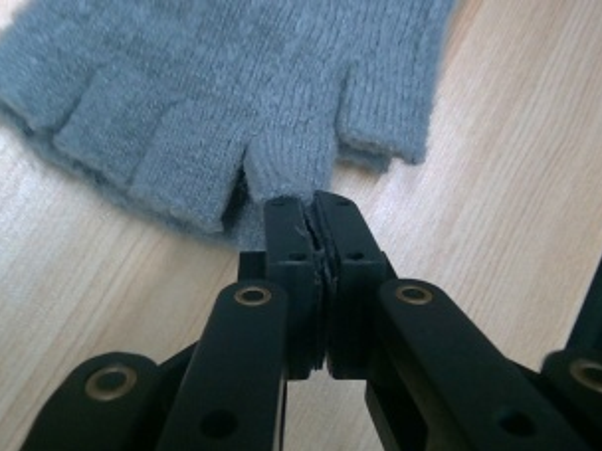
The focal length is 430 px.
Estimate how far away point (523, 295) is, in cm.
14.2
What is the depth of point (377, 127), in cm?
12.1
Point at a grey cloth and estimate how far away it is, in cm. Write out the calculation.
Location: (197, 101)
Edges: (10, 124), (426, 124)
Size in pixels = 426 − 10 = 416 px
Actual size ≈ 11.7 cm
Distance = focal length × actual size / size in pixels = 430 × 11.7 / 416 = 12.1 cm
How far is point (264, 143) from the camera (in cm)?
11.0
